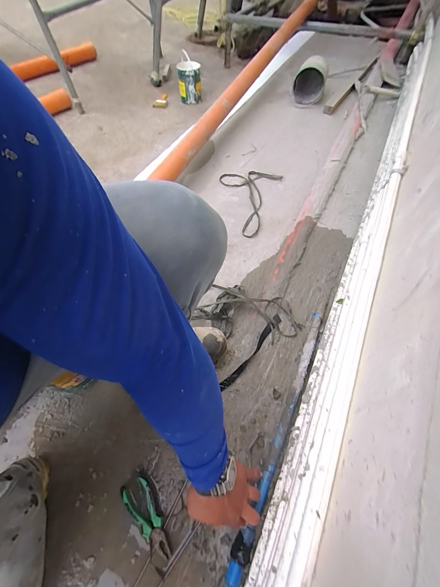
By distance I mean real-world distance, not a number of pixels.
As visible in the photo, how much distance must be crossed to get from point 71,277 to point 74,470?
0.640 metres

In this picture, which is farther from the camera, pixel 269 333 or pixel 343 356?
pixel 269 333

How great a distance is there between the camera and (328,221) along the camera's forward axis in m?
0.978

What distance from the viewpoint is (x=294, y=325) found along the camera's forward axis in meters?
0.752

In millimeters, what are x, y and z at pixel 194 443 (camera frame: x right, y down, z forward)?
(-33, 195, 329)

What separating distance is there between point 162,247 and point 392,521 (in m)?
0.345

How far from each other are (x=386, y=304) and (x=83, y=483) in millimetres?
736

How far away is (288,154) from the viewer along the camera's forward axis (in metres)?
1.197

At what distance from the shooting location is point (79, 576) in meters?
0.492

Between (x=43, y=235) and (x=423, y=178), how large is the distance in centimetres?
69.7

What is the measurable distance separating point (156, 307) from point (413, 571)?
28.2 centimetres

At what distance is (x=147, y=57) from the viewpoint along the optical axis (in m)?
2.019

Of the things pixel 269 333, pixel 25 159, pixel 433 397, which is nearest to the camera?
pixel 25 159

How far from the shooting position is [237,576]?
0.439 meters

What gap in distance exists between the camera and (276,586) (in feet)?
1.036

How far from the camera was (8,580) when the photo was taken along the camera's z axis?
44.7 centimetres

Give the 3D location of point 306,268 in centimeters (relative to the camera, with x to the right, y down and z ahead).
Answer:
(29.1, -8.5, 85.0)

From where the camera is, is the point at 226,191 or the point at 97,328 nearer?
the point at 97,328

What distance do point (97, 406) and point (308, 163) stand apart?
1.228 metres

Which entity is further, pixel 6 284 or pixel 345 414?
pixel 345 414

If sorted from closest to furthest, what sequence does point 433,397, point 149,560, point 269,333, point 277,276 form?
1. point 433,397
2. point 149,560
3. point 269,333
4. point 277,276

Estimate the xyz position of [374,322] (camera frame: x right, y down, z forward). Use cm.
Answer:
(26.9, 5.1, 43.9)

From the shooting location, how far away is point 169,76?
1.841m
